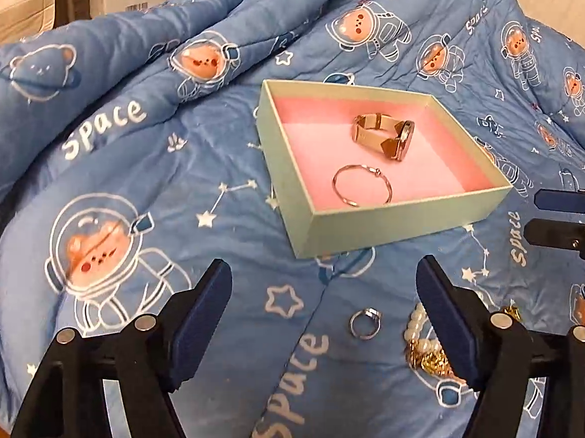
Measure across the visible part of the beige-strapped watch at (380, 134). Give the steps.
True span ≈ 5.7 cm
Edge pixels: (352, 128), (409, 142)
Span in pixels = √((409 - 352)² + (142 - 128)²) = 59 px
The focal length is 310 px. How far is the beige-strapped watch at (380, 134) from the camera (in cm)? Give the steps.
Depth = focal length × true span / span in pixels = 310 × 5.7 / 59 = 29.9 cm
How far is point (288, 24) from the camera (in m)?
0.313
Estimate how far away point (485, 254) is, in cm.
24.0
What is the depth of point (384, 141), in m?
0.283
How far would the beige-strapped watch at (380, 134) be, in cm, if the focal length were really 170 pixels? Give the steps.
Depth = focal length × true span / span in pixels = 170 × 5.7 / 59 = 16.4 cm
